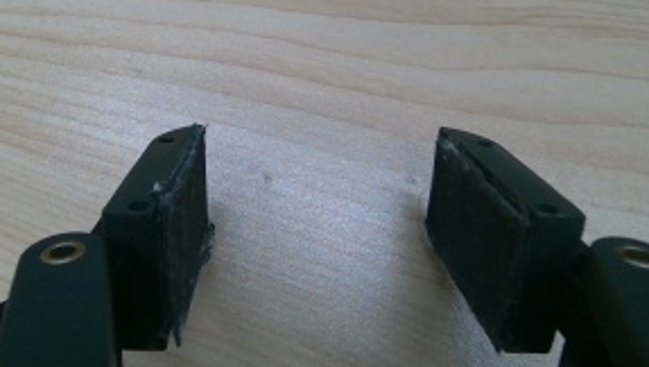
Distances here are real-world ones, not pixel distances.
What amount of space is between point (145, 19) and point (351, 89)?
0.062 meters

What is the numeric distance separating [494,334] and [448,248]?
0.067ft

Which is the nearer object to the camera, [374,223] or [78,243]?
[78,243]

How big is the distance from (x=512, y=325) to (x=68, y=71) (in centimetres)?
11.8

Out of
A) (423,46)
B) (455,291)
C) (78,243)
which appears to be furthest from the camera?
(423,46)

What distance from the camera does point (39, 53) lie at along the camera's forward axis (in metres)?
0.125

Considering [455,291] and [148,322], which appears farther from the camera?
[455,291]

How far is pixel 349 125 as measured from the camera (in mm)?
124

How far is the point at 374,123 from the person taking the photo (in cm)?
12.5

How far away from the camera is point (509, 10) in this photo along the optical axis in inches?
5.77

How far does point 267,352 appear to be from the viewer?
0.099m

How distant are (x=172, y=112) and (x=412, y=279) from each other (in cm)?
7.0

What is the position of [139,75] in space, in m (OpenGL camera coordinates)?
(-0.049, 0.028, -0.125)

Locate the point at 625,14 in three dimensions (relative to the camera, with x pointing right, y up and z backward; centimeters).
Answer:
(8.9, 5.0, -15.0)

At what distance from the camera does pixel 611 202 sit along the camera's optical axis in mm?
121

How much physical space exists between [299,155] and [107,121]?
0.161 feet

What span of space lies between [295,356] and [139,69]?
8.2 centimetres

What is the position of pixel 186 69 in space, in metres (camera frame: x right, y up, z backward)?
(-0.037, 0.031, -0.127)

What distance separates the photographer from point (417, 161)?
12.1 centimetres

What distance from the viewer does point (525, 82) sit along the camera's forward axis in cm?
13.5

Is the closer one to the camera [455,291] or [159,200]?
[159,200]

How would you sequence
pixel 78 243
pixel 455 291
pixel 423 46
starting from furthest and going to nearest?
pixel 423 46 → pixel 455 291 → pixel 78 243

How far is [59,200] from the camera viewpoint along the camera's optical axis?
0.356 feet
